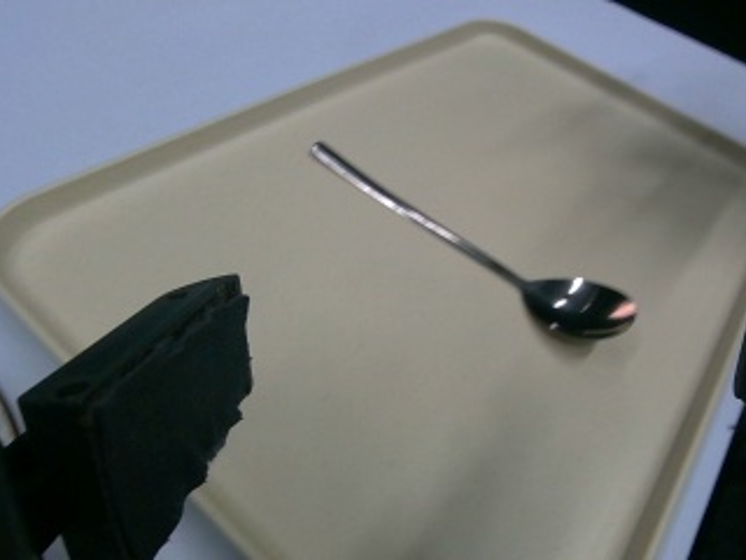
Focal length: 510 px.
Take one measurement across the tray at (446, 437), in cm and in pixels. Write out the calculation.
Physical size ≈ 28.1 cm
Edge pixels: (91, 170), (702, 426)
Size in the image = sqrt((702 - 91)^2 + (426 - 170)^2) = 662 px
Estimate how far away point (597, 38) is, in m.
0.46
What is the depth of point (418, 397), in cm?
19.4
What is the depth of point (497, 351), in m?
0.21
